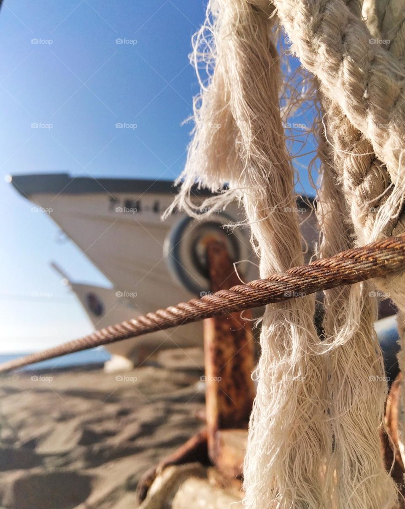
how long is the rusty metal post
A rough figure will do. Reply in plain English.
That's around 14 inches.
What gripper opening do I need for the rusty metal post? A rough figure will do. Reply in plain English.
Around 3 inches, I'd say.
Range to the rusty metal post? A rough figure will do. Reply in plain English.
The camera is 29 inches from the rusty metal post.
